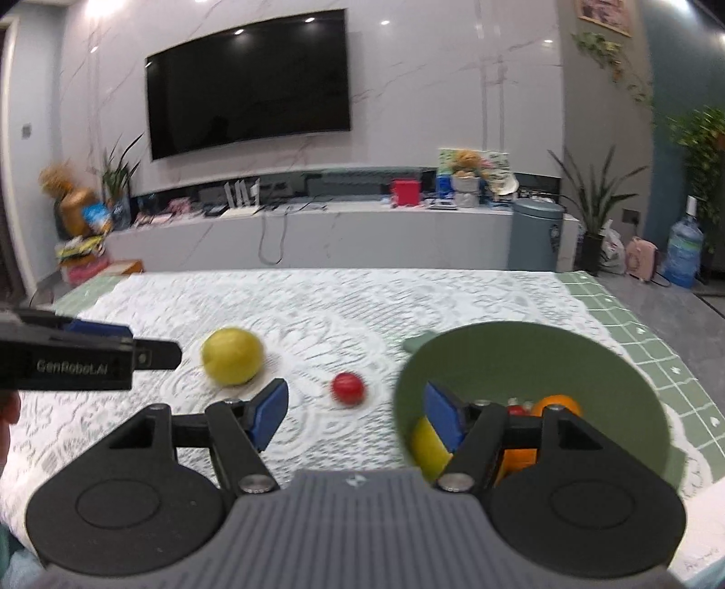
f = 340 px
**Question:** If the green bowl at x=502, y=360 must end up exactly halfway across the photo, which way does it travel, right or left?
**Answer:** left

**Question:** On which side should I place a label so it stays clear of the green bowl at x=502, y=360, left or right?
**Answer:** left

